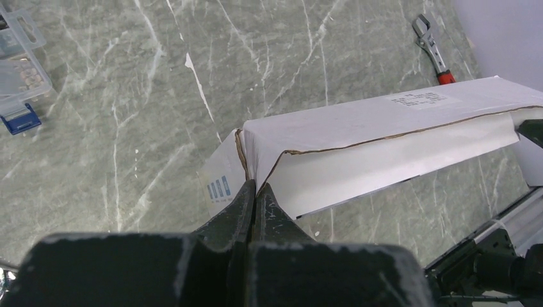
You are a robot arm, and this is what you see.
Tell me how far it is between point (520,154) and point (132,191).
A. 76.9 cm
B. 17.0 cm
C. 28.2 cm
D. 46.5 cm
A. 76.9 cm
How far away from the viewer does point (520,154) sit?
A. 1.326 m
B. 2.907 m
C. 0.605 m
C. 0.605 m
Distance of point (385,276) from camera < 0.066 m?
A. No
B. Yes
B. Yes
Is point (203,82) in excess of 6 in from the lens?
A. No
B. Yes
B. Yes
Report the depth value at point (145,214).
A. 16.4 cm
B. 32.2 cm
B. 32.2 cm
